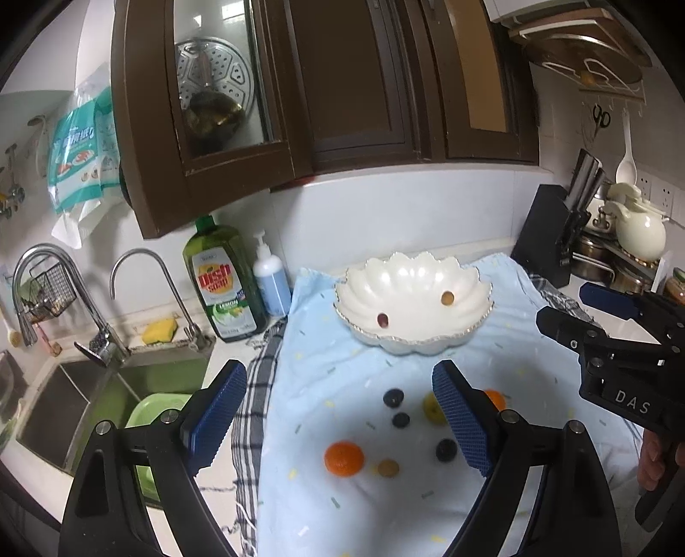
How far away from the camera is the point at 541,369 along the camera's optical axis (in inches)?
12.08

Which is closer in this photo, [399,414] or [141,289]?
[399,414]

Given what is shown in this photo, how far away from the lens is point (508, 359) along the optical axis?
34.5 cm

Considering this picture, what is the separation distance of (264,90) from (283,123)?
0.074 m

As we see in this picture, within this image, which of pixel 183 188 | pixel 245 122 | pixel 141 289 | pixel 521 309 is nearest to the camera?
pixel 183 188

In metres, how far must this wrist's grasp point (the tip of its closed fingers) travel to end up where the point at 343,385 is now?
0.257

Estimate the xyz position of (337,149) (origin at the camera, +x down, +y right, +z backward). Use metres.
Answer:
(-0.346, -0.006, -0.580)

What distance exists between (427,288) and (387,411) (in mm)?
292

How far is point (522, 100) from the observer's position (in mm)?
458

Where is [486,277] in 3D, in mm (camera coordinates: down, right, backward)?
(-31, 335, -533)

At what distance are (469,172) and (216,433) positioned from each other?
62.7 cm

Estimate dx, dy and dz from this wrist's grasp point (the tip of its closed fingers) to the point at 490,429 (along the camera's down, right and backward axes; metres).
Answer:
(0.008, 0.047, 0.068)

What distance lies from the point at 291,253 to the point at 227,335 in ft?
0.703

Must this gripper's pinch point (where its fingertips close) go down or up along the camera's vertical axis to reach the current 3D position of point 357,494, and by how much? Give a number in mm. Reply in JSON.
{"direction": "down", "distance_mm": 188}

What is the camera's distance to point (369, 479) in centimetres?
24.0

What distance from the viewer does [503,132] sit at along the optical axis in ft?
1.691

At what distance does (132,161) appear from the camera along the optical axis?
19.0 cm

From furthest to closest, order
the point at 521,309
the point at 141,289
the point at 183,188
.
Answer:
1. the point at 141,289
2. the point at 521,309
3. the point at 183,188

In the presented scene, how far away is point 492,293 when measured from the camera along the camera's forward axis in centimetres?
49.2

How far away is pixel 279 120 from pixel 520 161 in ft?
2.156

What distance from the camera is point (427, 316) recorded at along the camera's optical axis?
468mm

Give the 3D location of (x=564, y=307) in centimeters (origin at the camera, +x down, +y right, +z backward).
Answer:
(3.5, 48.3, -41.1)

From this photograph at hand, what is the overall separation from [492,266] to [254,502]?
0.648 m

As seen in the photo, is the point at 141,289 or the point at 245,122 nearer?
the point at 245,122

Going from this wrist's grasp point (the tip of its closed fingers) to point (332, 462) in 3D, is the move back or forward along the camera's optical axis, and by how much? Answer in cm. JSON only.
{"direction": "forward", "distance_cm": 11.1}

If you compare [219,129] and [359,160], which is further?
[359,160]

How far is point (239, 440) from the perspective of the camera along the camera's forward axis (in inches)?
11.73
